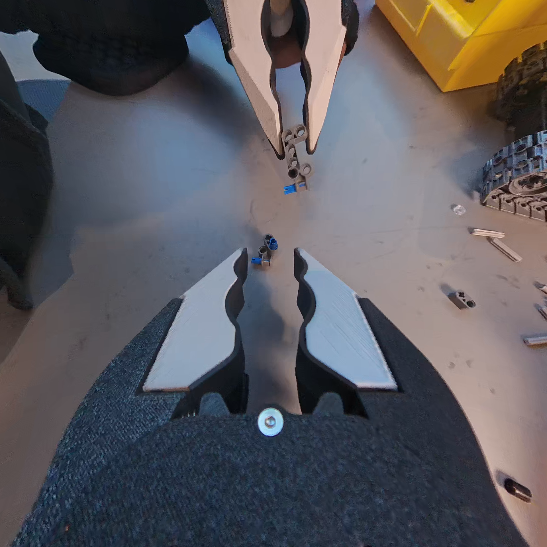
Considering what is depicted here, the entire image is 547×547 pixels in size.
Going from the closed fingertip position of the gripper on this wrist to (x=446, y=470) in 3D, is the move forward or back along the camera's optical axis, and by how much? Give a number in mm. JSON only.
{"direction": "back", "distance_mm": 105}

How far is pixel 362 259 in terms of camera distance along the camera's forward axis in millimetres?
182

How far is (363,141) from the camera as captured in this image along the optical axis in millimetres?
225

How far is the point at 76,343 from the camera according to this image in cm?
16.0

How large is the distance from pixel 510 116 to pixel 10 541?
49.5cm

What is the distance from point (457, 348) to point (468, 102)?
26.1 centimetres

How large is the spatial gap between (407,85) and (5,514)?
0.471 m

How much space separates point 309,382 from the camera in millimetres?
75

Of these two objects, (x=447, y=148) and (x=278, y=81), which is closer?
(x=447, y=148)

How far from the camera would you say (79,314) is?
0.167 metres

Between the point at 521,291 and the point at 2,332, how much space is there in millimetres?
380

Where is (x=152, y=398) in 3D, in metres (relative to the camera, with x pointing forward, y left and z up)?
(0.060, 0.031, -0.033)

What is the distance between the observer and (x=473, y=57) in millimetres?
215

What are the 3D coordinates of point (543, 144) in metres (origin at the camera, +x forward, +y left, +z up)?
(0.163, -0.192, 0.092)

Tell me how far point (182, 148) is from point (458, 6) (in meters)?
0.409

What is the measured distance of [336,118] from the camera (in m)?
0.236

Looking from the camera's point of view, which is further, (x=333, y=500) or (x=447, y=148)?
(x=447, y=148)

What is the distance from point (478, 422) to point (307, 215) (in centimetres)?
18.2

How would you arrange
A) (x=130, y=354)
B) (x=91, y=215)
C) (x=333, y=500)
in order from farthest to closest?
1. (x=91, y=215)
2. (x=130, y=354)
3. (x=333, y=500)

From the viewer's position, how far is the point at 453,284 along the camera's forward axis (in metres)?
0.175

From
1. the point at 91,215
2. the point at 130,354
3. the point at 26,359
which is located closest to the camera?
the point at 130,354

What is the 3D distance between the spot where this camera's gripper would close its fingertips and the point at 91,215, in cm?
16.6

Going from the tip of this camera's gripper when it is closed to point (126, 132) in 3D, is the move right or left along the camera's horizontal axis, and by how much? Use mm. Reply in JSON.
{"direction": "left", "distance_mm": 146}

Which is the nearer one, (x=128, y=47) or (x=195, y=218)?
(x=195, y=218)

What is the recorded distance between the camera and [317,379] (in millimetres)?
71

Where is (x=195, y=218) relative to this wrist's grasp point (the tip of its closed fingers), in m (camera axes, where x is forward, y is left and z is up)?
(0.042, 0.066, 0.032)

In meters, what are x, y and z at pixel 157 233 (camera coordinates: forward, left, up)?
(0.190, 0.096, 0.033)
